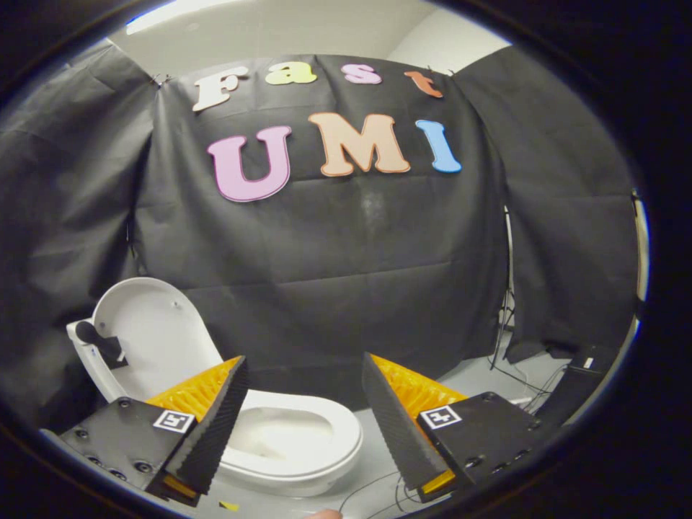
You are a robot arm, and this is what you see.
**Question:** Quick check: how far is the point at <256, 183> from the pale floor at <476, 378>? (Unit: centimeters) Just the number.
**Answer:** 132.3

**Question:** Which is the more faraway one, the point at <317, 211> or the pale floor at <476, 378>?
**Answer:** pale floor at <476, 378>

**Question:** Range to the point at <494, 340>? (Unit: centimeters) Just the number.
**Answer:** 97.3

